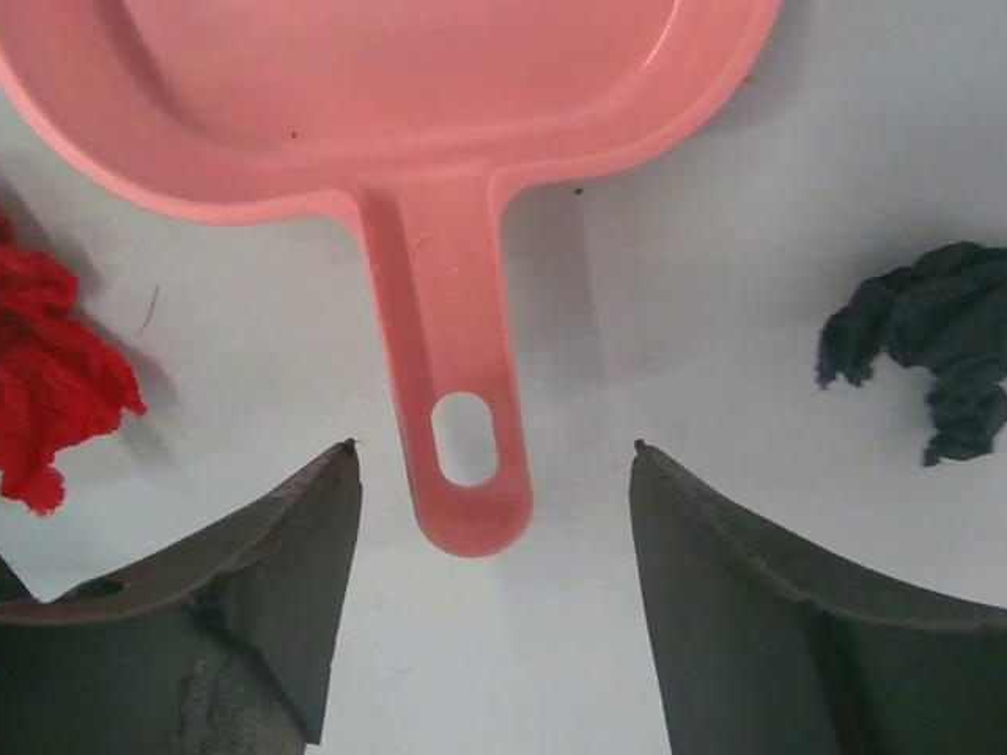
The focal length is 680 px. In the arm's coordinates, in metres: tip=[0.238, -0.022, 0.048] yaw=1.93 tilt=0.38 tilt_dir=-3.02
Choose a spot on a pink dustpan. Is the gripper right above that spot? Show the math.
Pink dustpan: at (450, 364)
Spot straight below the gripper: (493, 451)
Offset right in the image ≈ -0.009 m
Offset up in the image ≈ 0.019 m
Image right, in the arm's axes = (cos(yaw), sin(yaw)) = (cos(1.93), sin(1.93)) = (-0.352, 0.936)
Image up, in the arm's axes = (-sin(yaw), cos(yaw)) = (-0.936, -0.352)
Move = offset right × image right + offset up × image up = -0.009 × (-0.352, 0.936) + 0.019 × (-0.936, -0.352) = (-0.015, -0.015) m
Goal = tip + move = (0.238, -0.022) + (-0.015, -0.015) = (0.223, -0.037) m
Length of the move = √((-0.015)² + (-0.015)²) = 0.021 m
Lined up (within 0.02 m)? 0.021 ≥ 0.02, so no
